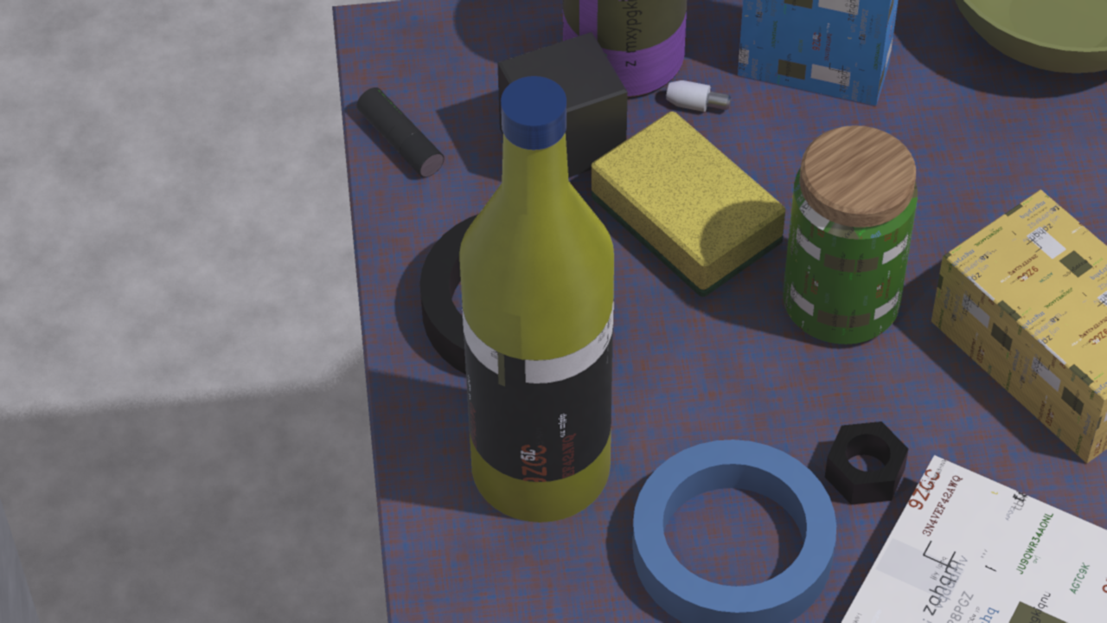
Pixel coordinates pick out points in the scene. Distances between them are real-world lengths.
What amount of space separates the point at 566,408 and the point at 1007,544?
245 millimetres

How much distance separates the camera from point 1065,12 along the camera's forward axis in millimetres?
1666

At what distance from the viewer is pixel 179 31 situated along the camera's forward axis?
2.85 meters

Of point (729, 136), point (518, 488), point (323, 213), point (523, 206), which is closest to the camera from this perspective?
point (523, 206)

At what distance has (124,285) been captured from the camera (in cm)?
265.1

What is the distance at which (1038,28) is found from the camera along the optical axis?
165.8cm

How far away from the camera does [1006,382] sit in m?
1.50

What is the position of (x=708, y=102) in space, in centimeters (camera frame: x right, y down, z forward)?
(9.3, -12.5, 161.7)

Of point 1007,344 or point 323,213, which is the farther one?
point 323,213

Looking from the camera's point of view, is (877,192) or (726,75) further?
(726,75)

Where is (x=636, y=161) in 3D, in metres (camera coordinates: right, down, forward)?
(0.048, -0.087, 1.562)

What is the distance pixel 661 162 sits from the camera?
156.1 cm

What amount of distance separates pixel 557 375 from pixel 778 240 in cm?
26.0

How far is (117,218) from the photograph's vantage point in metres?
2.70

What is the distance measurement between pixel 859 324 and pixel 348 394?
1.13m

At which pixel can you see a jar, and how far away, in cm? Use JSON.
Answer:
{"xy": [849, 234], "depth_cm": 143.8}

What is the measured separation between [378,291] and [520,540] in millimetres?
187

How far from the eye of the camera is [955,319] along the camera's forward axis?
150.7cm
